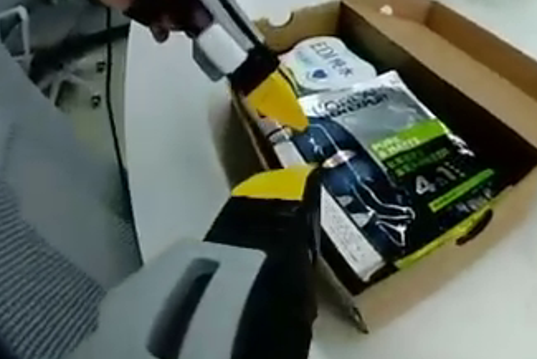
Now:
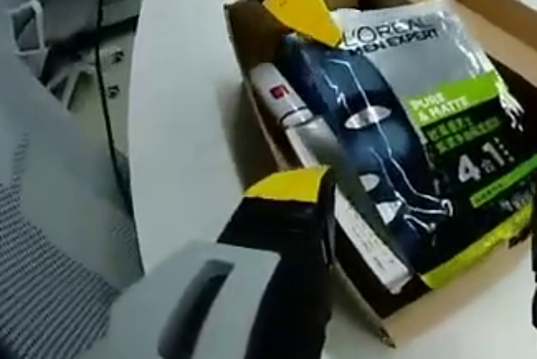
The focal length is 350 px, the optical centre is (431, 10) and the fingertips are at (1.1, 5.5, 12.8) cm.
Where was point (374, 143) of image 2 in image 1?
[345, 175]
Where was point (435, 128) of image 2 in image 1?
[392, 159]
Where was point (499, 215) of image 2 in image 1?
[457, 217]
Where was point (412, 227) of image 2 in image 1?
[383, 229]
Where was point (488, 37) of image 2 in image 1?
[450, 62]
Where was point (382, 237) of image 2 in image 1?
[361, 232]
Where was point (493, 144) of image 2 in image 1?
[444, 166]
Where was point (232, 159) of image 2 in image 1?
[220, 163]
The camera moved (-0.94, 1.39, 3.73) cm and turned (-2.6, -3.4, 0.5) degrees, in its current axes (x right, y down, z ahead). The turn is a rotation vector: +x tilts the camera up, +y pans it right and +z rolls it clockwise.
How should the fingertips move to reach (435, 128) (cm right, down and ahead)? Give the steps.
Same point in image 1: (392, 159)
Lens distortion: too large to triangulate
Depth ≈ 18.3 cm
Right of the camera ≈ 0.2 cm
Down from the camera ≈ 6.4 cm
From the fingertips = (right, down, depth) − fingertips = (0.2, 6.4, 18.3) − (1.1, 5.5, 12.8) = (-0.9, 0.9, 5.5) cm
Is that point where the fingertips would close? no
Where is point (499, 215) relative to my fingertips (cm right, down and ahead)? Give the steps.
Same point in image 1: (457, 217)
Lens distortion: too large to triangulate
Depth ≈ 15.8 cm
Right of the camera ≈ 3.6 cm
Down from the camera ≈ 10.7 cm
From the fingertips = (right, down, depth) − fingertips = (3.6, 10.7, 15.8) − (1.1, 5.5, 12.8) = (2.5, 5.2, 3.0) cm
Is that point where the fingertips would close? no
